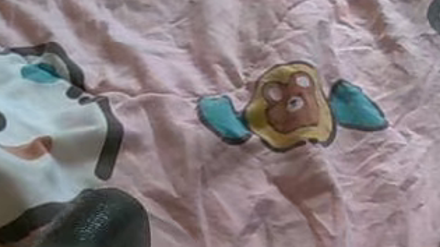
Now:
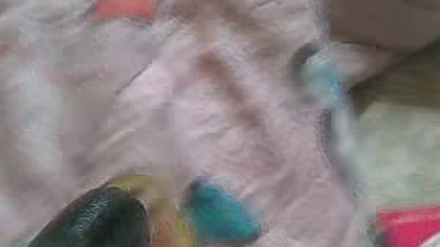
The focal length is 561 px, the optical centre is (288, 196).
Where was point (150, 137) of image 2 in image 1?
[310, 44]
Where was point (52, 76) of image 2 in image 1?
out of view
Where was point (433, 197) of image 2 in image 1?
out of view
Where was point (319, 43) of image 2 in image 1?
out of view
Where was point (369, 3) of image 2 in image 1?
out of view
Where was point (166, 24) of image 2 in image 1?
out of view
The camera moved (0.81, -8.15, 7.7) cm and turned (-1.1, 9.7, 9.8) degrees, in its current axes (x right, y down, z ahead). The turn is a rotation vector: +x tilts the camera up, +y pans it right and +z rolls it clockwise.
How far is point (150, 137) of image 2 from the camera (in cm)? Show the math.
In image 1: (310, 44)
Lens distortion: small
Without the rotation = (310, 44) rotated by (1.1, -9.7, -9.8) degrees = (187, 37)
Parallax in y = 37 - 137 = -100 px
Pixels from centre = 37 - 196 = -159 px
Depth = (focal length · move down - pixels from centre · move ahead) / parallax = (561 · (-8.15) - (-159) · 7.7) / (-100) = (-4572.15 - (-1224.3)) / (-100) = -3347.85 / (-100) = 33.5 cm
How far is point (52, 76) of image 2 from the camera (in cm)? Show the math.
In image 1: out of view, so can't triangulate
Depth by eye ≈ 36.0 cm
